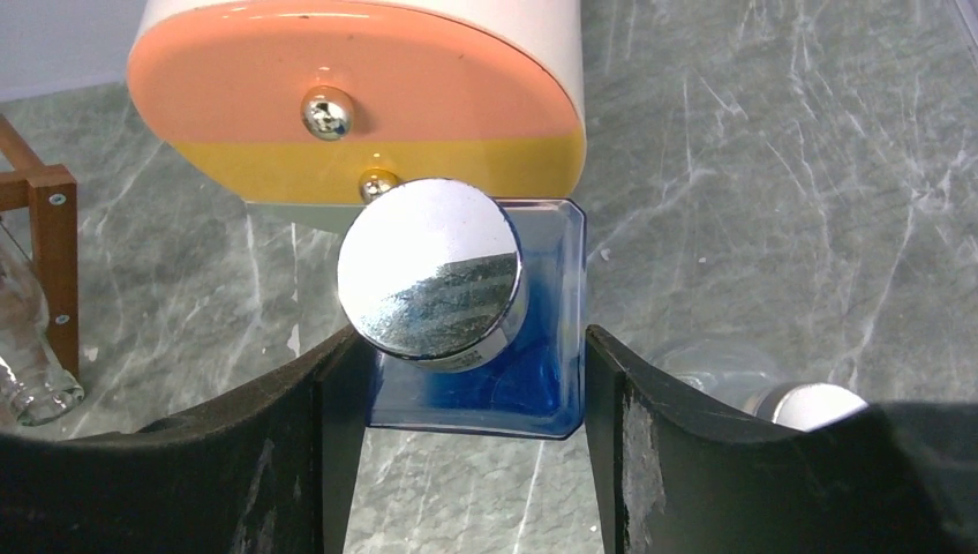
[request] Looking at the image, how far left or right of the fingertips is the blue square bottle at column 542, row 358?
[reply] 1.7cm to the right, approximately.
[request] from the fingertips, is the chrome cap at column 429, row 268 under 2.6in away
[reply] Yes.
